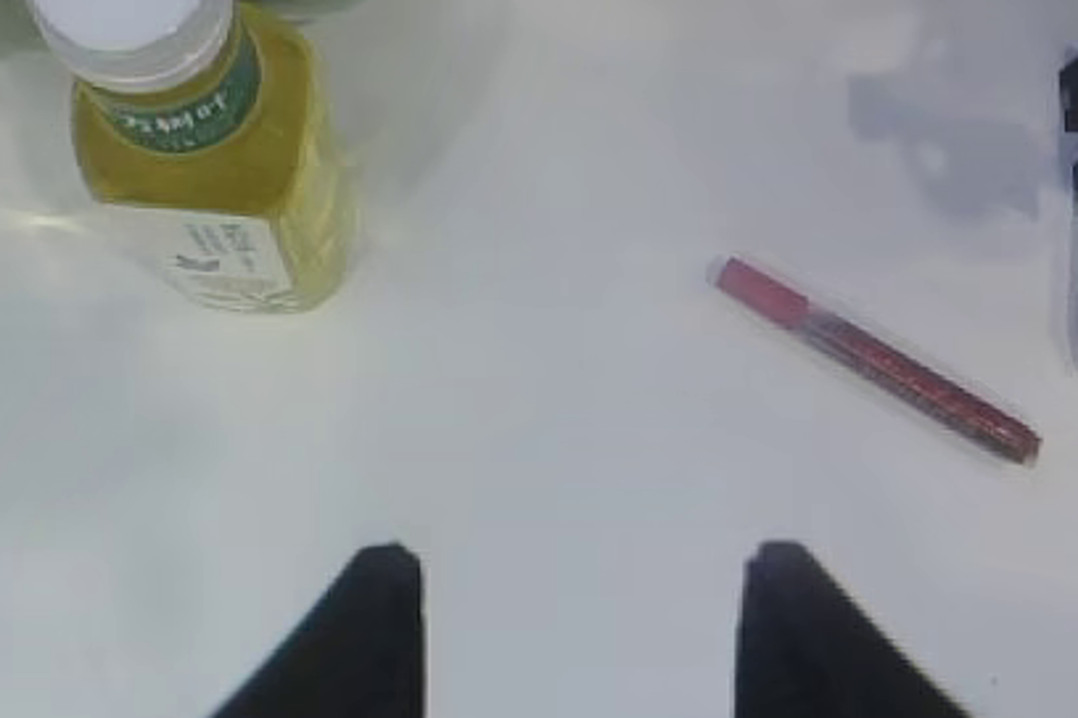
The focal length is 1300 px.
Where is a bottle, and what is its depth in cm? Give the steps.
Position in the image: (202, 138)
Endpoints: (76, 138), (316, 65)
Apparent span = sqrt((316 - 76)^2 + (138 - 65)^2) = 251 px
Real span ≈ 6.5 cm
Depth = focal length * real span / apparent span = 1300 * 6.5 / 251 = 33.7 cm
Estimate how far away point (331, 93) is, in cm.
49.1
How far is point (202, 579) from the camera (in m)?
0.45
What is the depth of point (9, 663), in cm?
43.5
